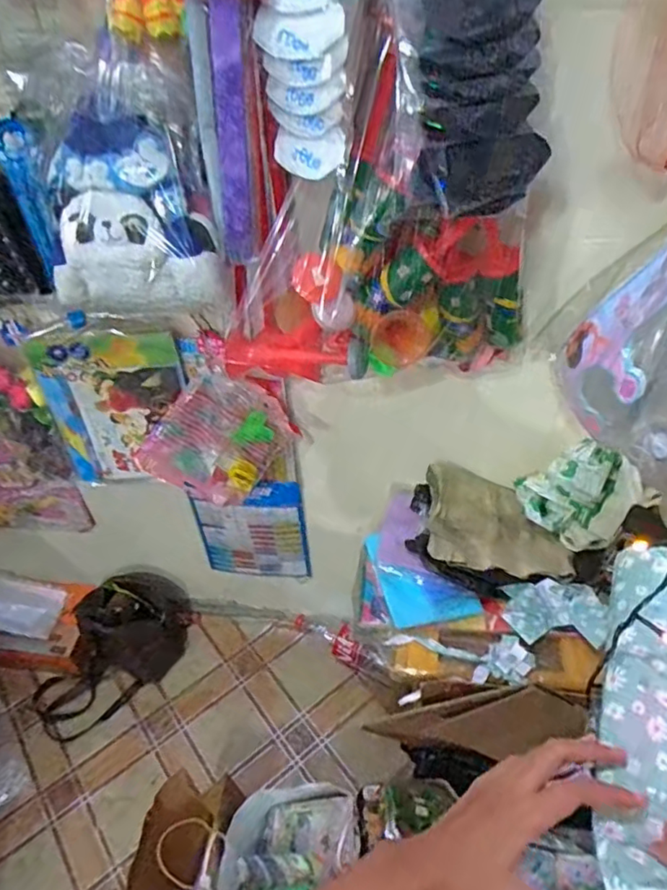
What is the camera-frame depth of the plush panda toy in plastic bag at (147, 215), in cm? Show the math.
Opposite edges: (136, 116), (136, 314)
Real size across the view ~ 23.6 cm
Apparent size = 314 - 116 = 198 px
Focal length ~ 580 px
Distance = focal length * real size / apparent size = 580 * 23.6 / 198 = 69.1 cm
